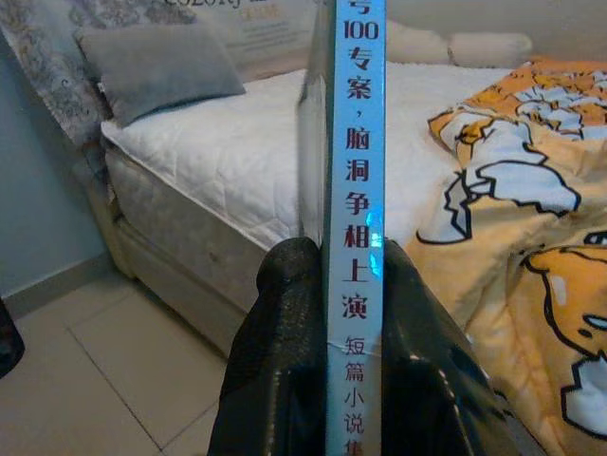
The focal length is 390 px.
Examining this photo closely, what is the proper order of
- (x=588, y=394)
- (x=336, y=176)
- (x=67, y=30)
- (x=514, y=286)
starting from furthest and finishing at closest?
(x=67, y=30), (x=514, y=286), (x=588, y=394), (x=336, y=176)

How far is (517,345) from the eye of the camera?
370mm

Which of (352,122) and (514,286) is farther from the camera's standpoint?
(514,286)

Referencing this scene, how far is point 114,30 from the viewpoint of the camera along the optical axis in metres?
1.018

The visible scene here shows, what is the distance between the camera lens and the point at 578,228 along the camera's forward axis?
0.401m

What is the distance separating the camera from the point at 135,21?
1.101 metres

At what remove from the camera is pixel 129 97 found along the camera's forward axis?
0.997 m

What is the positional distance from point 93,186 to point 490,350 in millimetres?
1160

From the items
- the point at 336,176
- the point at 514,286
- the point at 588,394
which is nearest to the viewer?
the point at 336,176

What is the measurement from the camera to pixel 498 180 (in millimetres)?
432

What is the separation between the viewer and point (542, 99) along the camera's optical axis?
0.916 m

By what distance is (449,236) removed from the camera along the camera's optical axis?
0.425m

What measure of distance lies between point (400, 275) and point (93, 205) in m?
1.375

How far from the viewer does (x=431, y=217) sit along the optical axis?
468 millimetres

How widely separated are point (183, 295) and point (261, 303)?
3.464 feet

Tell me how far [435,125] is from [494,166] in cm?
33.4

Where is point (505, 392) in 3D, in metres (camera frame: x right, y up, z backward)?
(0.190, -0.156, -0.363)

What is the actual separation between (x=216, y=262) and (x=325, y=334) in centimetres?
80.4

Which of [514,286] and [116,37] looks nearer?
[514,286]

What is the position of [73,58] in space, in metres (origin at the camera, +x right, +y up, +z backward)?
(-0.603, 0.442, -1.002)

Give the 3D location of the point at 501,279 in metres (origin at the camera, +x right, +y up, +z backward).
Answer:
(0.202, -0.053, -0.395)

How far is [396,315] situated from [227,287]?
32.17 inches

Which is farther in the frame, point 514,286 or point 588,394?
point 514,286
